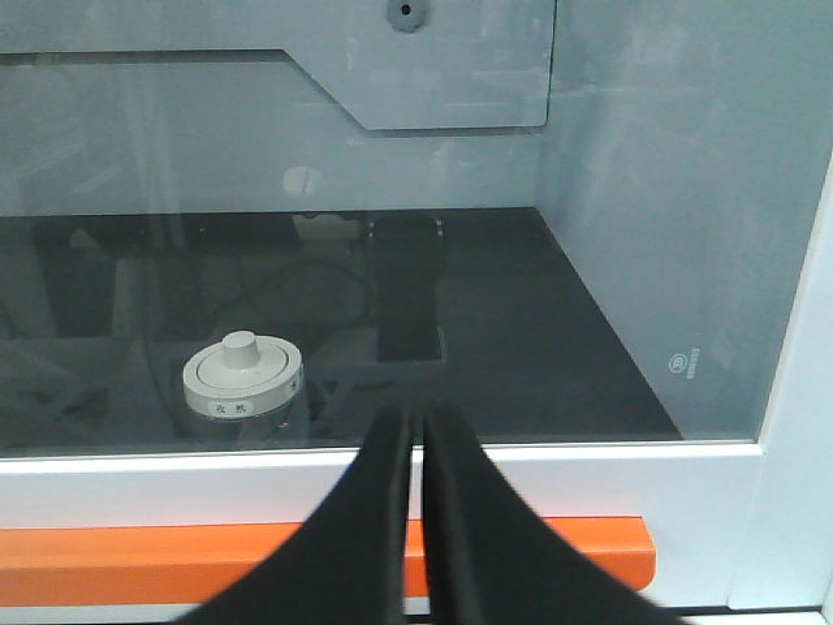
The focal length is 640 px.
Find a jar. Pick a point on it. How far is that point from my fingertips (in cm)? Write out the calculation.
Where the fingertips would meet: pixel (421, 454), depth: about 12.0 cm
Jar: pixel (241, 376), depth: about 43.7 cm
Ahead = object depth - fingertip depth = 43.7 - 12.0 = 31.7 cm
Right of the fingertips: about -12.2 cm
Down from the fingertips: about 2.6 cm
Total distance = sqrt(ahead^2 + right^2 + down^2) = sqrt(31.7^2 + (-12.2)^2 + 2.6^2) = 34.1 cm
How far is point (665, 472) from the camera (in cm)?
30.8
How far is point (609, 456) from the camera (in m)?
0.31
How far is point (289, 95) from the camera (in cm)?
85.3
